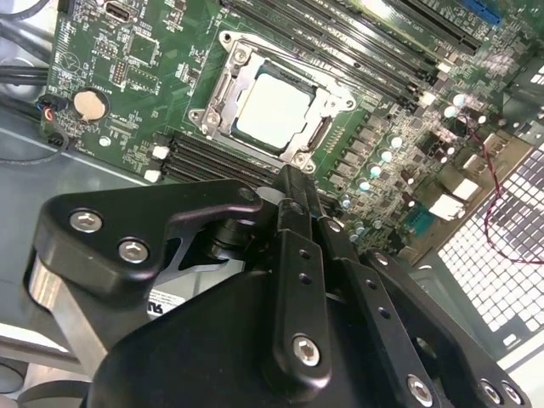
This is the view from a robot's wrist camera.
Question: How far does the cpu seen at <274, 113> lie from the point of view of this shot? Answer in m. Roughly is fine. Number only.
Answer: 0.23

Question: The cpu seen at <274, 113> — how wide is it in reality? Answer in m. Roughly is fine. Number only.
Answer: 0.04

